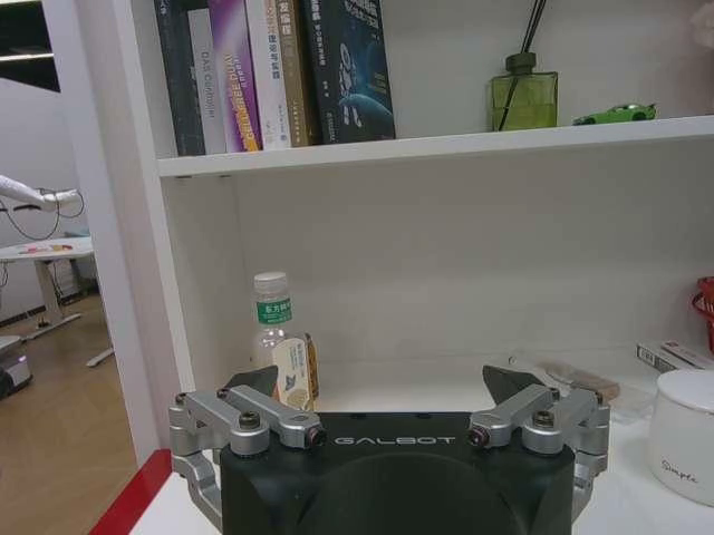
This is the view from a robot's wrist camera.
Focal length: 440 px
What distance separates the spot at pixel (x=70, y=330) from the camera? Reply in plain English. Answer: The depth is 3.60 metres.
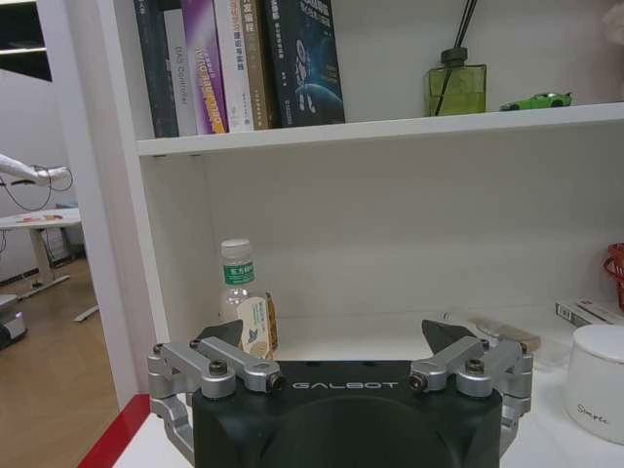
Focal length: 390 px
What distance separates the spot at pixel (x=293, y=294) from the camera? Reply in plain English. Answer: The depth is 0.75 metres.
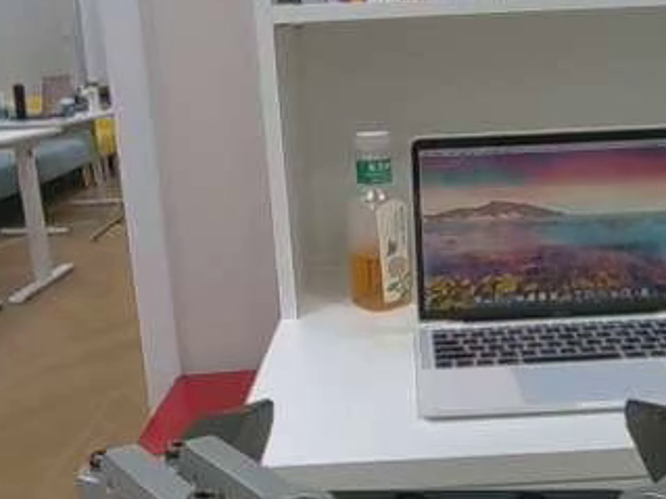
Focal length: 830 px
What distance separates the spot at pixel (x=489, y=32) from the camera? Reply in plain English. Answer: The depth is 1.08 metres.
